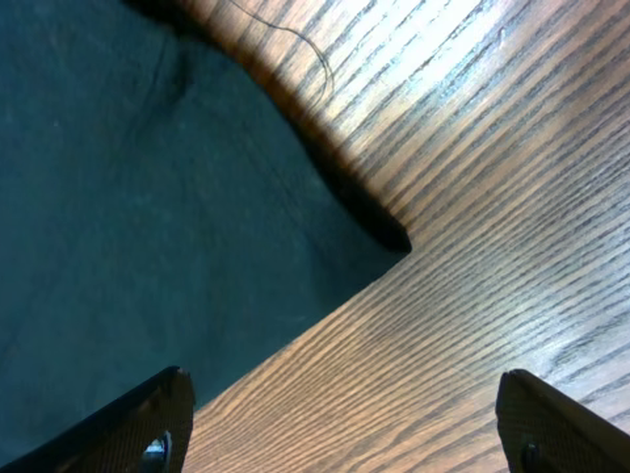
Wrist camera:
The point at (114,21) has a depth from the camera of 16cm.
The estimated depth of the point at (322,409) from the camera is 20cm.
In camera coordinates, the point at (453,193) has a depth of 13cm.
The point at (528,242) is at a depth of 13cm.
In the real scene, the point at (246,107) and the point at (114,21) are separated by 6cm, point to point.
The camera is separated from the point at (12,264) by 24cm.
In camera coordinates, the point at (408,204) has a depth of 14cm.
